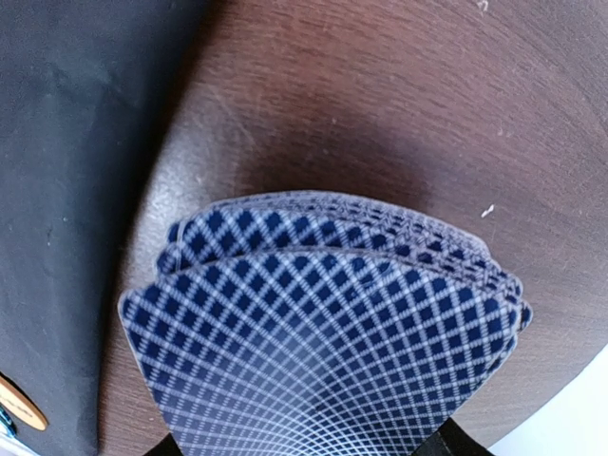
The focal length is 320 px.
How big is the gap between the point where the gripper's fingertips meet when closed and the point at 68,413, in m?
0.111

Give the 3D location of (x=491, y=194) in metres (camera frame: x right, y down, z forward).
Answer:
(0.044, -0.008, 0.069)

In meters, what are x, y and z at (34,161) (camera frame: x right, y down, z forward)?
(-0.056, -0.013, 0.048)

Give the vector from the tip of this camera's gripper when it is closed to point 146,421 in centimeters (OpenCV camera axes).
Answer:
(-7.6, 3.6, 2.5)

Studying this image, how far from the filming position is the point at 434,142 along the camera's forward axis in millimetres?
62

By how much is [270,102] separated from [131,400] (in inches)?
4.94

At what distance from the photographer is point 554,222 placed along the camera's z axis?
75mm

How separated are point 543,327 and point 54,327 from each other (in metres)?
0.170

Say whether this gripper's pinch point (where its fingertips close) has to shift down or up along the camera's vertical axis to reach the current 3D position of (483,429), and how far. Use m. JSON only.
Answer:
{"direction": "down", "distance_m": 0.074}

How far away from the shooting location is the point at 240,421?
5.6 centimetres

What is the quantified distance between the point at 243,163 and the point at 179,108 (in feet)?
0.055

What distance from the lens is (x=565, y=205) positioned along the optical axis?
72 millimetres

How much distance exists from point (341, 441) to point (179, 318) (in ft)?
0.168

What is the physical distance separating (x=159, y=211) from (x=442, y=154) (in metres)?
0.062

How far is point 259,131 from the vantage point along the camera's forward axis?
59 mm

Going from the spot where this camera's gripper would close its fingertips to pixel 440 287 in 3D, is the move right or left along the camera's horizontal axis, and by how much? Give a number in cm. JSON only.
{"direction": "right", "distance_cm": 1.8}

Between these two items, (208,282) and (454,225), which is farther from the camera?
(454,225)

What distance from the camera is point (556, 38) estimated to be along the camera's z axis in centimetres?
4.9

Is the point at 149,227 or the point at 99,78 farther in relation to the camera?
the point at 149,227

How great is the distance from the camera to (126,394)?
10.3 centimetres

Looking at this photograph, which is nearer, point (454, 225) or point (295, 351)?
point (295, 351)

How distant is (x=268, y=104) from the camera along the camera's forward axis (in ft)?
0.184

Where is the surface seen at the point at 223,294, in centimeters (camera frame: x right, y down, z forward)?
(-1.2, 1.0, 4.5)

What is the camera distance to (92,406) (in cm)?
9.9

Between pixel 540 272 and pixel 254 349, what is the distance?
0.090 m
